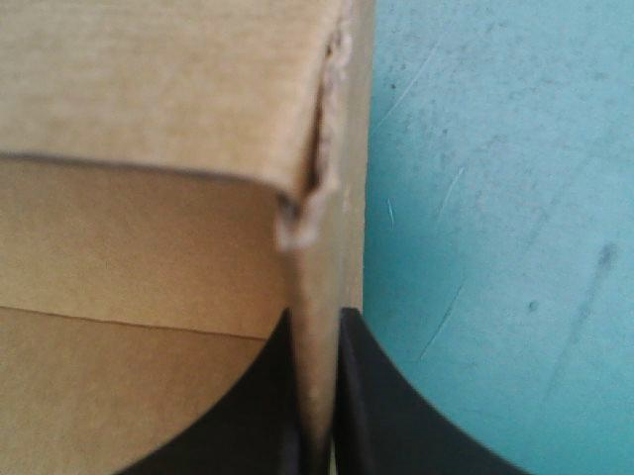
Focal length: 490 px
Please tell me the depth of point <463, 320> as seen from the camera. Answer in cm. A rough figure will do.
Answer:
22 centimetres
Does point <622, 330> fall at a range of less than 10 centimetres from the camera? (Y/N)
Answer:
N
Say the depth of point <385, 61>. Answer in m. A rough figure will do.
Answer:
0.21 metres
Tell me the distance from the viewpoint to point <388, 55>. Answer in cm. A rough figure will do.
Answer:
21 centimetres
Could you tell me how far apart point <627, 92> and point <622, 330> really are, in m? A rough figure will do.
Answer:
0.10 metres
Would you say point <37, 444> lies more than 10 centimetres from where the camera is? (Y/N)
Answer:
Y
